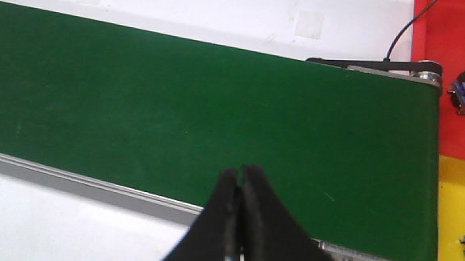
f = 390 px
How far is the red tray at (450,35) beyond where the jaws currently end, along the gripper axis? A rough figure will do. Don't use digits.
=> Fourteen inches
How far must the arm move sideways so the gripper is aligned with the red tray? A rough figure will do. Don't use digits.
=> Nine inches right
